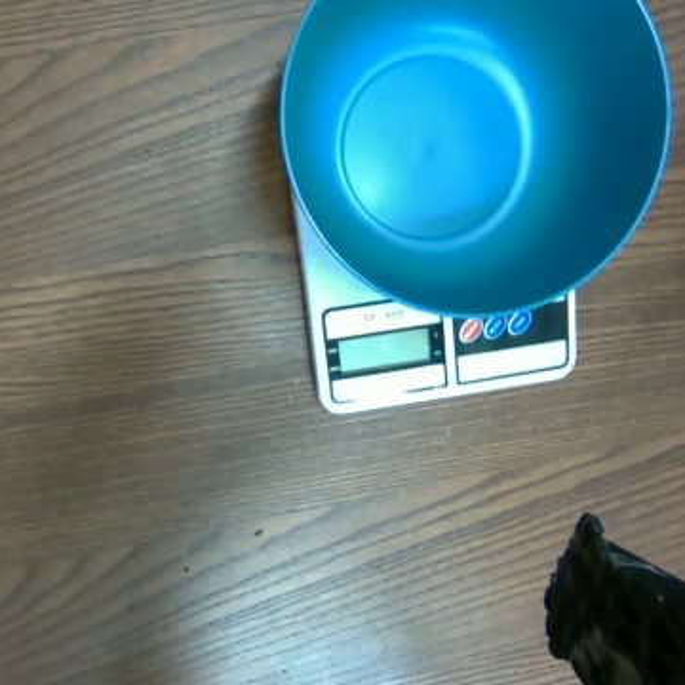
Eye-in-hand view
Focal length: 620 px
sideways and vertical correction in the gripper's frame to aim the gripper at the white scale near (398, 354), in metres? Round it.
To center the white scale near (398, 354) on the tool axis, the gripper moves 0.07 metres to the right and 0.09 metres down.
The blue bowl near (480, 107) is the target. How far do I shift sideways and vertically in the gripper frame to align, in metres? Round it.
The in-plane displacement from the gripper axis to the blue bowl near (480, 107) amounts to 0.11 metres to the right and 0.04 metres up.
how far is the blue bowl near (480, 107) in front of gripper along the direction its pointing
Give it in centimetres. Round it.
Ignoring sideways offset, the blue bowl near (480, 107) is ahead of the fingertips along the tool axis by 27 centimetres.
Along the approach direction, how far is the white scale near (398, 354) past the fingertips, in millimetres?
In the gripper's forward direction, the gap from the tips to the white scale near (398, 354) measures 241 millimetres.
